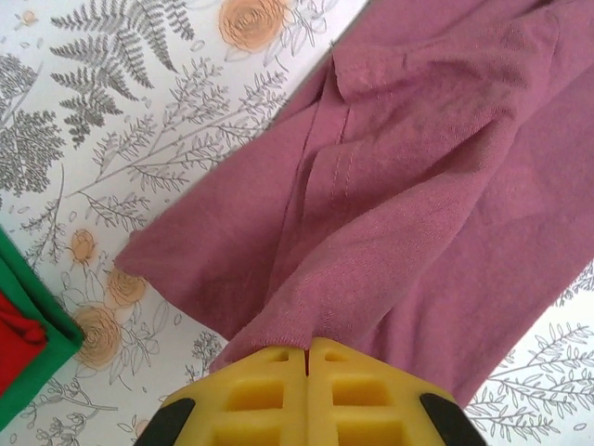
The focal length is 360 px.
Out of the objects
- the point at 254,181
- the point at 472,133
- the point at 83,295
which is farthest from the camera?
the point at 83,295

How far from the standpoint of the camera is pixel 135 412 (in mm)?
216

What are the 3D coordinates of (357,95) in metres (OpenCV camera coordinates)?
(0.030, -0.068, 0.190)

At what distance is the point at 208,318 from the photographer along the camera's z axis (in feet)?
0.665

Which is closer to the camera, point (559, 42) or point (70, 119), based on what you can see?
point (559, 42)

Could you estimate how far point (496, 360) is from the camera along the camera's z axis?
0.570ft

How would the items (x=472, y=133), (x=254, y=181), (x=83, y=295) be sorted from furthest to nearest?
(x=83, y=295) > (x=254, y=181) > (x=472, y=133)

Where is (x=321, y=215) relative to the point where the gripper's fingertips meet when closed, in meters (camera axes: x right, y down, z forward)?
(0.009, -0.039, 0.096)

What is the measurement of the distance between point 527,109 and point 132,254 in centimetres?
22.0

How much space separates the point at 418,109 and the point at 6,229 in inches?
10.63

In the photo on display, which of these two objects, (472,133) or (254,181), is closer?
(472,133)

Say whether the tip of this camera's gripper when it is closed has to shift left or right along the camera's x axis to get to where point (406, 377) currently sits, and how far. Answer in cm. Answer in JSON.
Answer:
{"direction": "right", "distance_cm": 1.9}

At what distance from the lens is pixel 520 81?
0.162 m

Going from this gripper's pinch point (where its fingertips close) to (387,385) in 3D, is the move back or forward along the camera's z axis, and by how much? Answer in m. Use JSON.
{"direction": "back", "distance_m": 0.025}

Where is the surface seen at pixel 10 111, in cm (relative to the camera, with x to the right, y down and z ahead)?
(-19.7, -7.6, 24.3)

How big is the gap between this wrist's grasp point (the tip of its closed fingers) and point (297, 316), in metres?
0.011

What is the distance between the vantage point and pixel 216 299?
0.202 m

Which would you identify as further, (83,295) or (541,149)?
(83,295)

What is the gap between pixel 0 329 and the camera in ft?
0.638

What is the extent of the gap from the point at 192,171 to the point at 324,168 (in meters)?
0.081

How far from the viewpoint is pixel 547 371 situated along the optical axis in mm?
173

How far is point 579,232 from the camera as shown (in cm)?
16.8

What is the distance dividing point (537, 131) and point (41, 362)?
295 millimetres

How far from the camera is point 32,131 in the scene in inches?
9.41

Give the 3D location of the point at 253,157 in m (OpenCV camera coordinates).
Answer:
(-0.025, -0.036, 0.196)

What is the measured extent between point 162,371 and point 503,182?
212 millimetres

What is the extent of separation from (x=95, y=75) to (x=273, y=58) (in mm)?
119
